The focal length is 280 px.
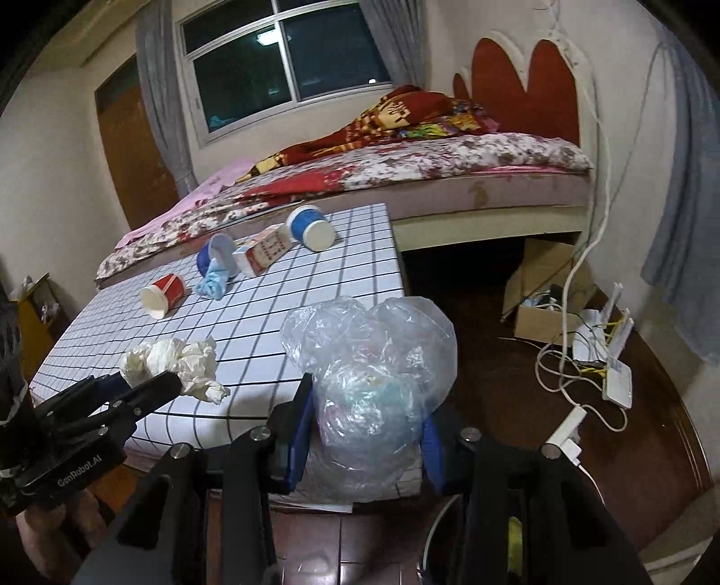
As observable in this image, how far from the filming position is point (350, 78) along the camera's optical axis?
1.526 m

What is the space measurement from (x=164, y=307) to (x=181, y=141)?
2.102 metres

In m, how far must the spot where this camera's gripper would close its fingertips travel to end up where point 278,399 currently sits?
0.123

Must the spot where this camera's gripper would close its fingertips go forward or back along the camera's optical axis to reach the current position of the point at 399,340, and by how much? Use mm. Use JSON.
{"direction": "back", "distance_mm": 19}

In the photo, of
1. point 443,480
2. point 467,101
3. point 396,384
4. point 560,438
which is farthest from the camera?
point 467,101

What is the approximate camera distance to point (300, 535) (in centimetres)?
43.5

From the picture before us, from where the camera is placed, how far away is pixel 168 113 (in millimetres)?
1351

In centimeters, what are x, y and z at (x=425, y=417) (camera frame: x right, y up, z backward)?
(2.3, -4.0, -9.6)

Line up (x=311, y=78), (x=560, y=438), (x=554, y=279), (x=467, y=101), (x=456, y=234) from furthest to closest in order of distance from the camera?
(x=311, y=78) > (x=467, y=101) > (x=554, y=279) > (x=456, y=234) > (x=560, y=438)

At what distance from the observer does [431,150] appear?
658 mm

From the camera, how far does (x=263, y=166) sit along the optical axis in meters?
1.297

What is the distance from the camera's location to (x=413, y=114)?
111.4 cm

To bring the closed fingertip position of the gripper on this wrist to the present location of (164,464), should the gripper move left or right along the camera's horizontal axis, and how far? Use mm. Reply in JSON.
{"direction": "left", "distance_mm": 61}

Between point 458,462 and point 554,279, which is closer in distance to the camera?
point 458,462

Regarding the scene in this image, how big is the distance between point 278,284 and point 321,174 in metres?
0.427

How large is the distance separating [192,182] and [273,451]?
246.4 centimetres

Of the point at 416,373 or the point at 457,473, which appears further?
the point at 416,373

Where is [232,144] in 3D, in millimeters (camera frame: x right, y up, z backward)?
(-1037, 1324, -1735)

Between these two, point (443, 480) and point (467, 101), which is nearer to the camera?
point (443, 480)

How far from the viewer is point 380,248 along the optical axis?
40.7cm

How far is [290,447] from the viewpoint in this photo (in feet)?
0.243

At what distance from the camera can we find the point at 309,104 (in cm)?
161.8

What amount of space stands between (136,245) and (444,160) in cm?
105.6

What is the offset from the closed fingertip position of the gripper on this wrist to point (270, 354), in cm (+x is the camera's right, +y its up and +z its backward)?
(-9.6, -0.9, -14.1)

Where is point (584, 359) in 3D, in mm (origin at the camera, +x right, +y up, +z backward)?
(624, -138, -586)

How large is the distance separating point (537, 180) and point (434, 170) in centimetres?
31.7

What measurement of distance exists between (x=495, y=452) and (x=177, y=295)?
1.741ft
